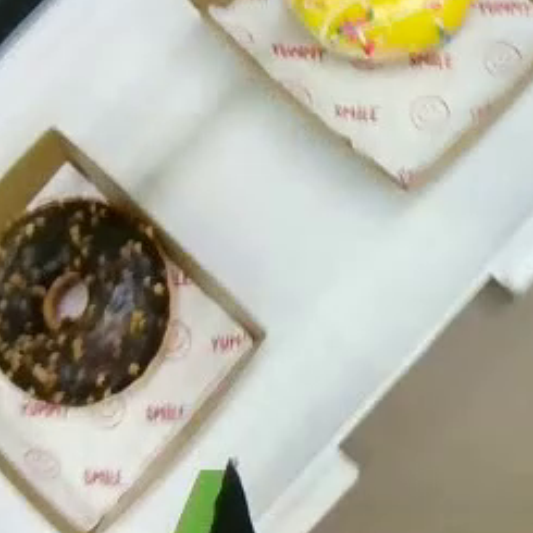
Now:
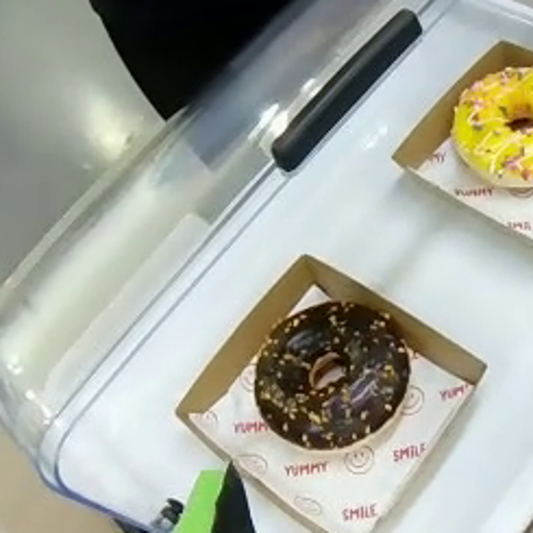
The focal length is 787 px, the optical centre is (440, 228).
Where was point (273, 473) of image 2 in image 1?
[5, 412]
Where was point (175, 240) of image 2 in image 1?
out of view
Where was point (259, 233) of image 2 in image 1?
[17, 75]
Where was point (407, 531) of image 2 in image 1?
[154, 519]
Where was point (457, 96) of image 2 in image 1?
out of view
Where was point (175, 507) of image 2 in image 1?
out of view
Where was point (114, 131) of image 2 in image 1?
out of view
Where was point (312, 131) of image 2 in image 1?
out of view
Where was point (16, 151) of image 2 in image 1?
out of view
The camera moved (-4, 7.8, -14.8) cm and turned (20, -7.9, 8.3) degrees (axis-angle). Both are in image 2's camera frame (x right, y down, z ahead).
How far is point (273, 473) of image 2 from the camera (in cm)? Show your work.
Same point in image 1: (5, 412)
Lens distortion: too large to triangulate
Depth ≈ 43.9 cm
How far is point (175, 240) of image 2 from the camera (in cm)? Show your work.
Same point in image 1: out of view, so can't triangulate
Depth ≈ 33.2 cm
